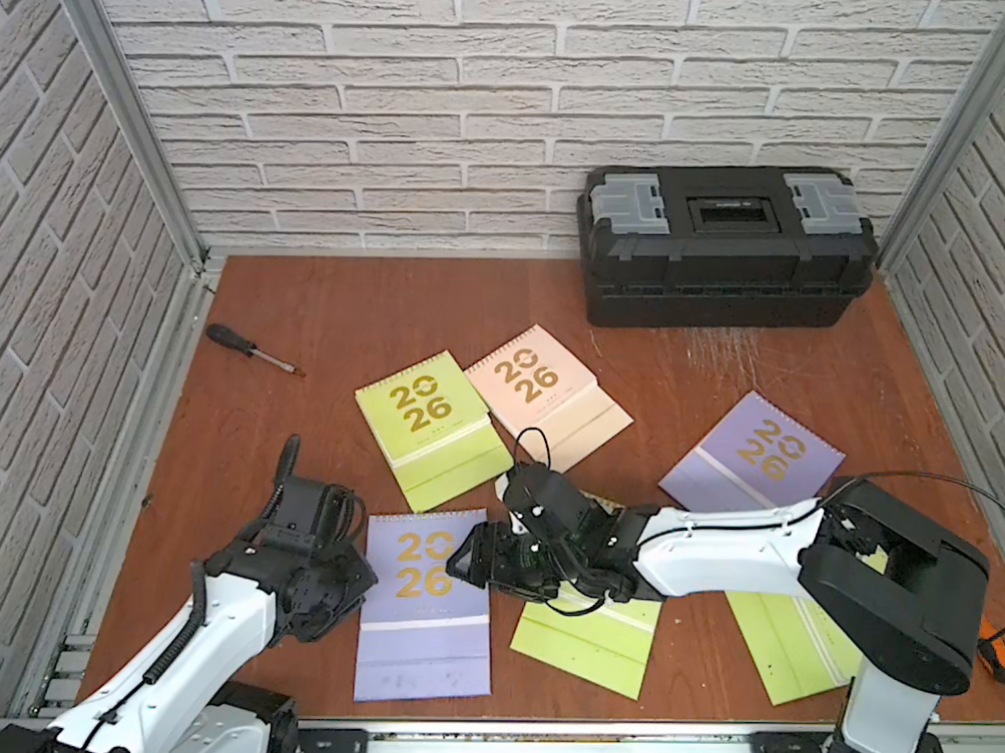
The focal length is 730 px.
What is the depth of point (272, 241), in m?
1.258
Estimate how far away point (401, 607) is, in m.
0.862
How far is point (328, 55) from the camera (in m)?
1.002
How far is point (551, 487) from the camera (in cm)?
69.0
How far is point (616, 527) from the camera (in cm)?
69.3
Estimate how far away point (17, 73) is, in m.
0.815
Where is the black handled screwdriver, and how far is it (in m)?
(223, 336), 1.109 m
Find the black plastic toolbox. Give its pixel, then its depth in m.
(661, 245), 1.014 m
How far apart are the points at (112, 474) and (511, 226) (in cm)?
71.2
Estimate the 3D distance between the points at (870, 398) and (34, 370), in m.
1.108
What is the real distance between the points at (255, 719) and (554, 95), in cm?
85.2
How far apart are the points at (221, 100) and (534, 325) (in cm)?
56.6
